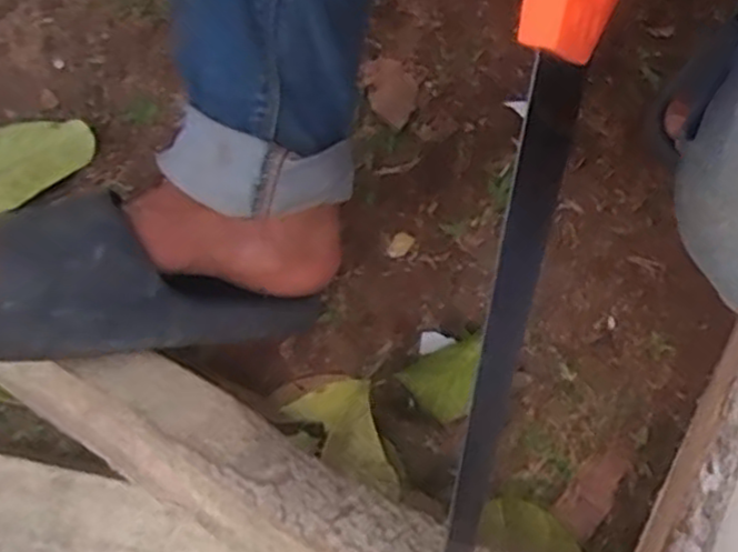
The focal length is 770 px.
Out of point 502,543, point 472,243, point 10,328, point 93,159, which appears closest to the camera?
point 10,328

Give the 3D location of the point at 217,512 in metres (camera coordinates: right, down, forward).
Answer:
(-0.076, 0.121, 0.427)

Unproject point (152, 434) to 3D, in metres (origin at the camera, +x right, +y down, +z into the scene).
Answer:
(-0.113, 0.083, 0.442)

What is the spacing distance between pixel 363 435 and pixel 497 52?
350 millimetres

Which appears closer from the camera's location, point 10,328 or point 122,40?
point 10,328

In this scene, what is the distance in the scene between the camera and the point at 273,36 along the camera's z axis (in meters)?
0.43

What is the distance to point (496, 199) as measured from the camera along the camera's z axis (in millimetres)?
591

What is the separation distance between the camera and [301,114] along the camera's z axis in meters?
0.45

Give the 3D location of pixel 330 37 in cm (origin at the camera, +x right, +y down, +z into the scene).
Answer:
(-2.1, -13.7, 43.3)

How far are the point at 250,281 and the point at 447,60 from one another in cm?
27.6

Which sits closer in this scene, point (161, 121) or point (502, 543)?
point (502, 543)

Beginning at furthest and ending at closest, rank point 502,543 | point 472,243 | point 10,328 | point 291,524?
1. point 472,243
2. point 502,543
3. point 10,328
4. point 291,524

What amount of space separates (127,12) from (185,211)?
323mm

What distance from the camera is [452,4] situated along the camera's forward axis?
67.8 cm

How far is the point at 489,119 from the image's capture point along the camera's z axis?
2.056ft

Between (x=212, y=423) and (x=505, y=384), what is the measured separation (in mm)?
202

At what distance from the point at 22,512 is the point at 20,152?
0.28 metres

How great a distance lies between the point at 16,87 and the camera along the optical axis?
0.68 metres

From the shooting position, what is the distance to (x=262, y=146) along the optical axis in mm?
457

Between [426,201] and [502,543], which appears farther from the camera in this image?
[426,201]

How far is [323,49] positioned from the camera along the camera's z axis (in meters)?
0.43

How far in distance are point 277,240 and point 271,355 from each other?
0.307 ft

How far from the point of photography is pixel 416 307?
567 mm
